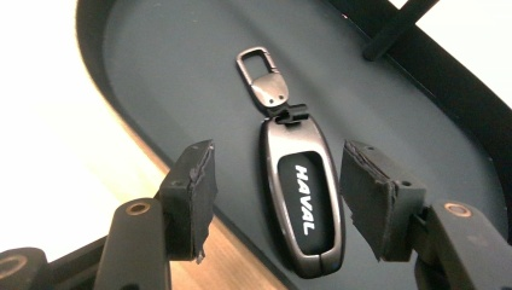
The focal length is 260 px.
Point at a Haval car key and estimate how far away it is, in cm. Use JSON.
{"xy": [301, 170], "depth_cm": 14.5}
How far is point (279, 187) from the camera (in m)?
0.142
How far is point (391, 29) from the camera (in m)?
0.152
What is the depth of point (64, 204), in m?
0.143
